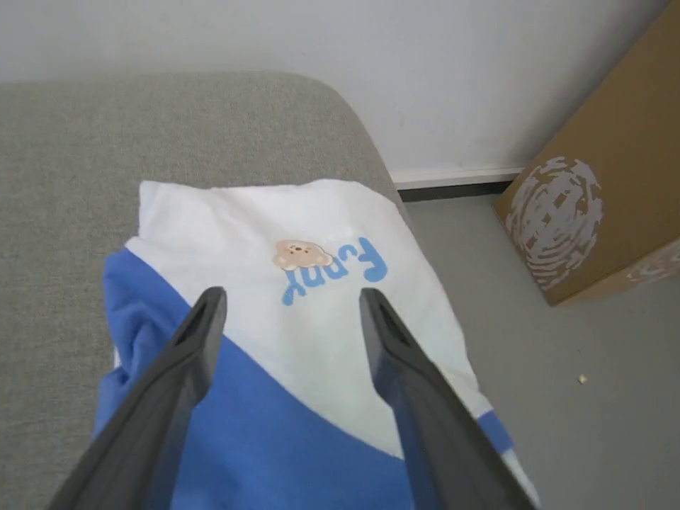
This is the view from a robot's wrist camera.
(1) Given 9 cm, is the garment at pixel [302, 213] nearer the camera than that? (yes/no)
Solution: no
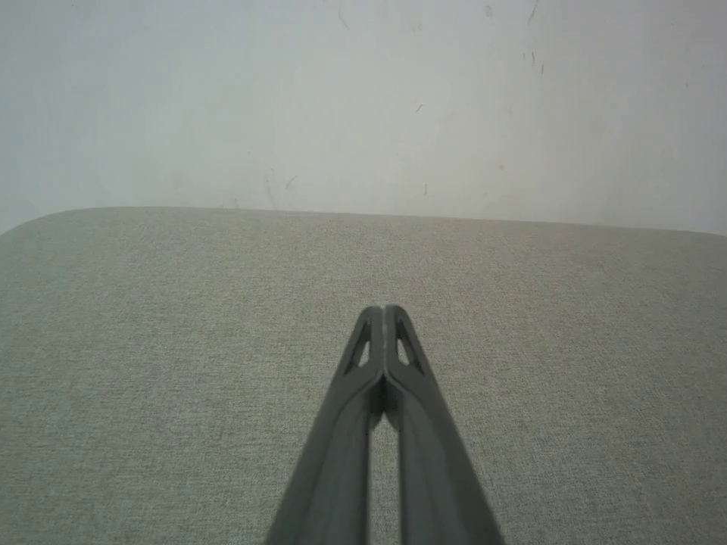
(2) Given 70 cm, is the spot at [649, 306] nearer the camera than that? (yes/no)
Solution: yes
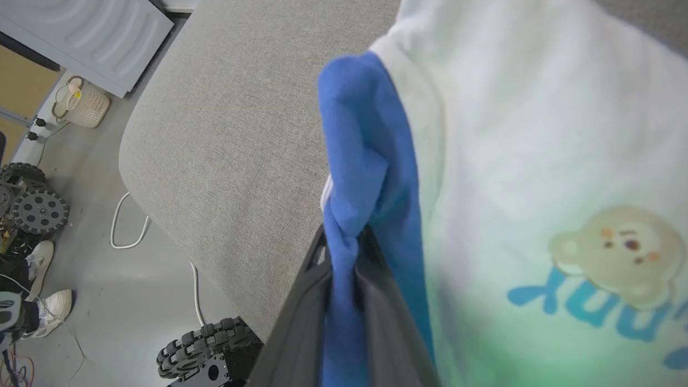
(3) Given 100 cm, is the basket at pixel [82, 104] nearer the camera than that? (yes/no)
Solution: no
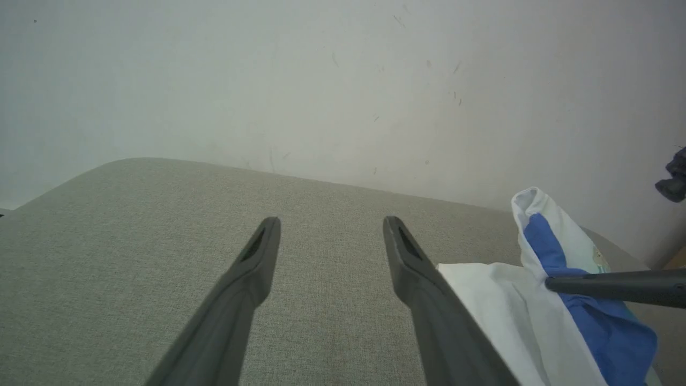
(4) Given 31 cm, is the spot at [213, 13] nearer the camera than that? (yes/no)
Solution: no
